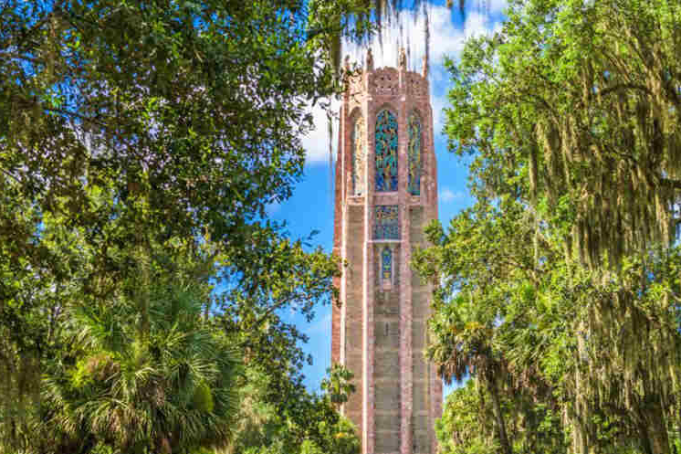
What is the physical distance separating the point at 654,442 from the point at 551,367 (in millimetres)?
4616

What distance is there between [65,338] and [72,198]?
723 centimetres

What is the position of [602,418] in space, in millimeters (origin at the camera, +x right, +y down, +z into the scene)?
(7282, 5335, 25940)

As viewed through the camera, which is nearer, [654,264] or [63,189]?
[63,189]

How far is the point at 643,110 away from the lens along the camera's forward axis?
1380 centimetres

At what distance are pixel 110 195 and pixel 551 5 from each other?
7.28 meters

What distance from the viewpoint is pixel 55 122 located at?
10027 mm

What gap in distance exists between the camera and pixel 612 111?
1418 cm

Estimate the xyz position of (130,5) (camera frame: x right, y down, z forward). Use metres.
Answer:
(-1.63, -1.71, 7.54)

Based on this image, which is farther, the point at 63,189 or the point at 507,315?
the point at 507,315

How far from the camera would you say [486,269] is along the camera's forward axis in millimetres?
25085

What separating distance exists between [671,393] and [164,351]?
12.4m

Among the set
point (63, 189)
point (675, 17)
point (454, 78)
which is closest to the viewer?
point (63, 189)

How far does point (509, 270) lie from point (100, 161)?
16.8 meters

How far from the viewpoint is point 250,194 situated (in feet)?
31.1

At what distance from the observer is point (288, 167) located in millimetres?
11321

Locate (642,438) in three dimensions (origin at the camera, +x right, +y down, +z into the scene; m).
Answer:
(8.06, 5.66, 24.83)

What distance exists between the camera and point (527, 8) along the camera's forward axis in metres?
14.8

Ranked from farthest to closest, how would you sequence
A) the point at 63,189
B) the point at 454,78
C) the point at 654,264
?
the point at 654,264
the point at 454,78
the point at 63,189

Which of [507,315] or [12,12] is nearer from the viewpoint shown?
[12,12]

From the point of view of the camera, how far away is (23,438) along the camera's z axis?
716 inches

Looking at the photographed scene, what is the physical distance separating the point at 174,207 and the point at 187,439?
25.0 ft

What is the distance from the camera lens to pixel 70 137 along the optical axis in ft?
33.3
